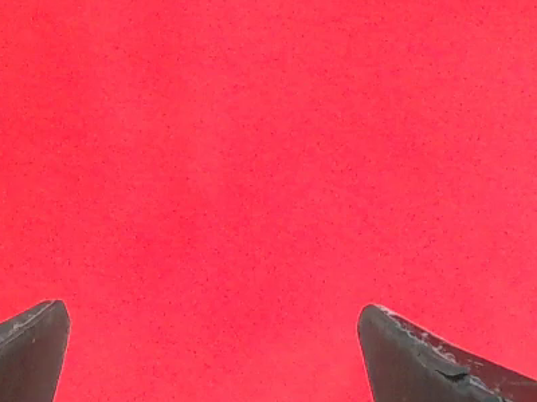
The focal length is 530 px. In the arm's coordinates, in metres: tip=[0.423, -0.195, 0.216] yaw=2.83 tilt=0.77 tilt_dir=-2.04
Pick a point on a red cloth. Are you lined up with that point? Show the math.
Red cloth: at (212, 146)
Where the gripper would land if it went straight down: (167, 247)
Gap right in the image ≈ 0.030 m
Gap up in the image ≈ 0.067 m
Image right, in the arm's axes = (cos(yaw), sin(yaw)) = (cos(2.83), sin(2.83)) = (-0.952, 0.307)
Image up, in the arm's axes = (-sin(yaw), cos(yaw)) = (-0.307, -0.952)
Move = gap right · image right + gap up · image up = 0.030 · (-0.952, 0.307) + 0.067 · (-0.307, -0.952) = (-0.049, -0.055) m
Target = tip + move = (0.423, -0.195) + (-0.049, -0.055) = (0.374, -0.250) m
Distance to move = √((-0.049)² + (-0.055)²) = 0.074 m
Lined up (within 0.02 m)? 0.074 ≥ 0.02, so no
